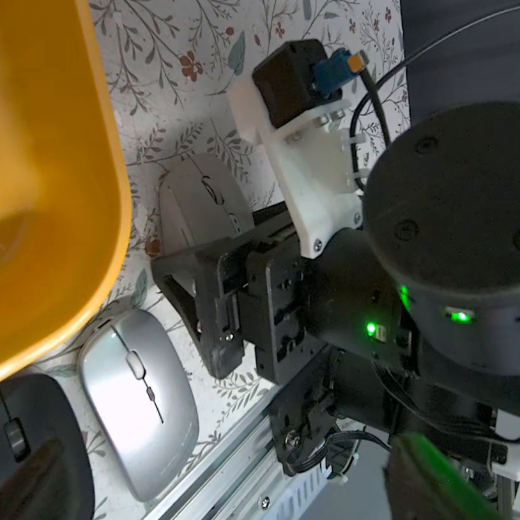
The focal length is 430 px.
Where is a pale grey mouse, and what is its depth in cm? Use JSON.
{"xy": [132, 370], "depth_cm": 23.2}
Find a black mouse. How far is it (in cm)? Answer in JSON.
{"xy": [21, 413], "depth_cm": 19.1}
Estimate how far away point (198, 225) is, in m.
0.249
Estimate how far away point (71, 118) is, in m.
0.176
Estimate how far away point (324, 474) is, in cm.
41.9
